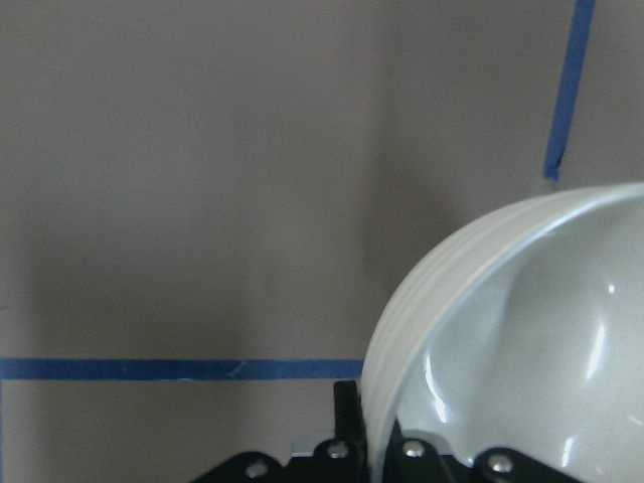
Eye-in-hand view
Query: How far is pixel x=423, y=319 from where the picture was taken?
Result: 13.3cm
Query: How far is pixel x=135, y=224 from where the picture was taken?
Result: 19.2cm
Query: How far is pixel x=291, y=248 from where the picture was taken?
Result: 20.5cm
